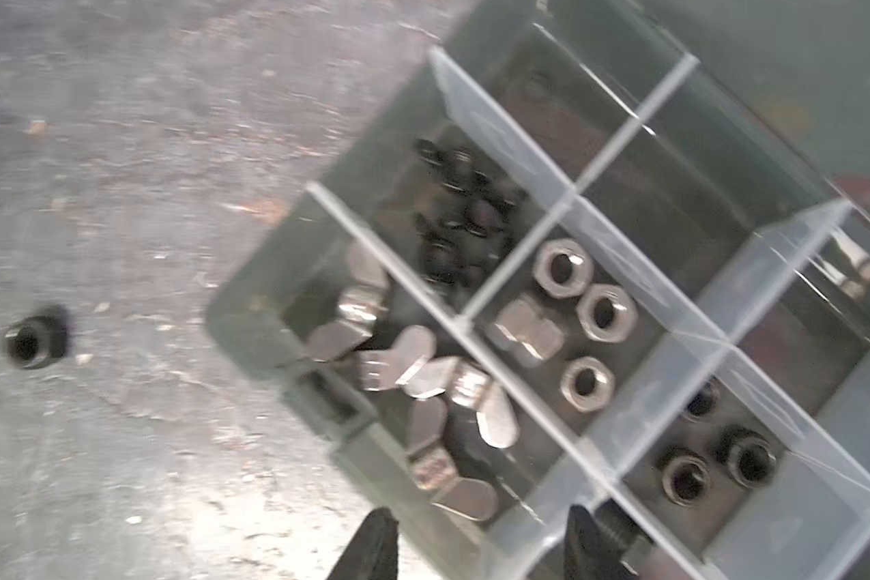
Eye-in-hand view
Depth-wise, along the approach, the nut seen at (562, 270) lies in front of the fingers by 133 mm.
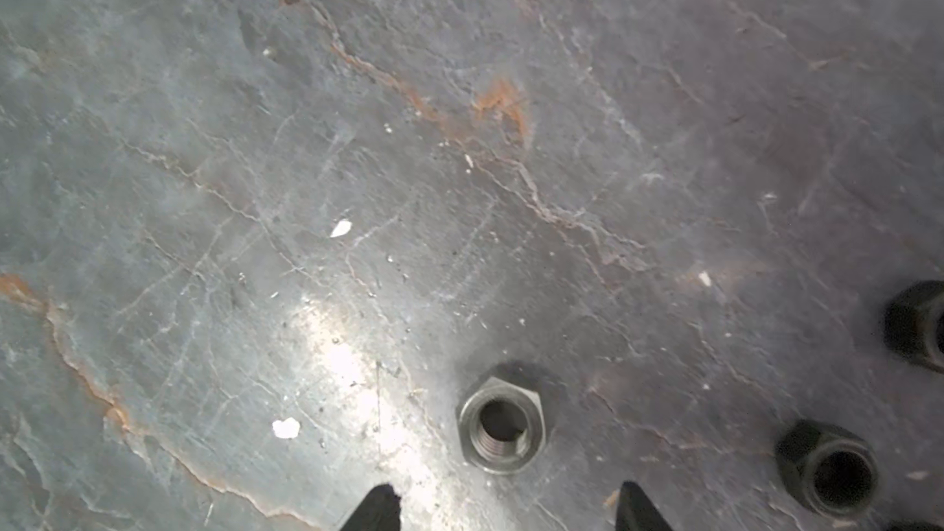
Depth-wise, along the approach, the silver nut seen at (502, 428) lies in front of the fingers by 32 mm.
